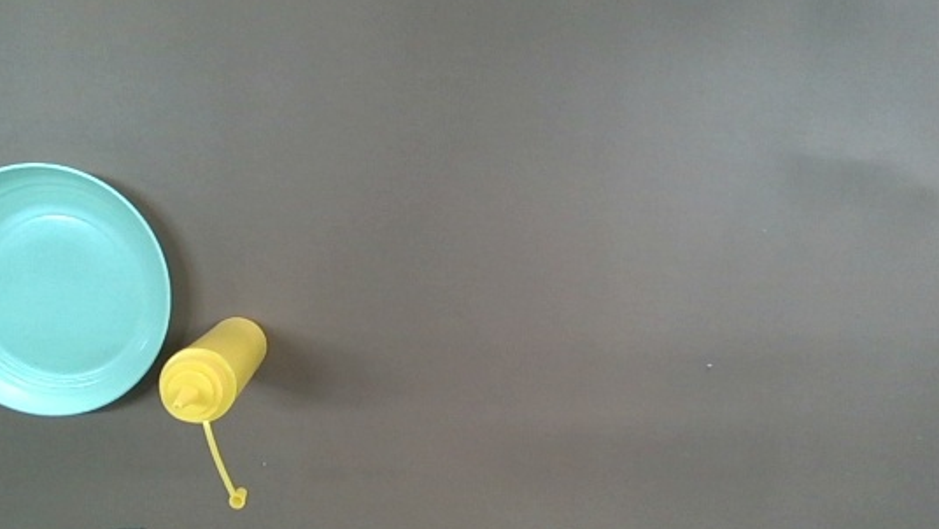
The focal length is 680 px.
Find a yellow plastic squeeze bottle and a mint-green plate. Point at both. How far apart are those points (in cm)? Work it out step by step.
Yellow plastic squeeze bottle: at (204, 377), depth ≈ 41.5 cm
Mint-green plate: at (44, 281), depth ≈ 55.1 cm
Offset in the image plane ≈ 18.1 cm
Depth offset = 55.1 − 41.5 = 13.6 cm
Distance = √(offset in the image plane² + depth offset²) = √(18.1² + 13.6²) = 22.6 cm
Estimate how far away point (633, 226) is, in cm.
54.4
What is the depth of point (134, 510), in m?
0.584
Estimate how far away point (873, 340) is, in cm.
55.7
